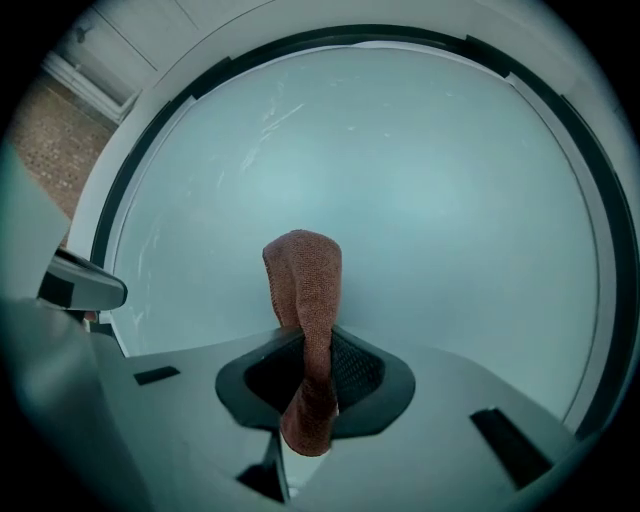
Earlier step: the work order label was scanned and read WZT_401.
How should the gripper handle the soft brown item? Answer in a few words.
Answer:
Pinch a fold firmly and lift
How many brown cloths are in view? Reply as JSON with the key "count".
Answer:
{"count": 1}
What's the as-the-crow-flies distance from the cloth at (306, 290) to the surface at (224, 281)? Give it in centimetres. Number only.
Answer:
12.5
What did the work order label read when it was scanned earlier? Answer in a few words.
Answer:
WZT_401
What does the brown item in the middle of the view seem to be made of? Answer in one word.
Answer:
Fabric
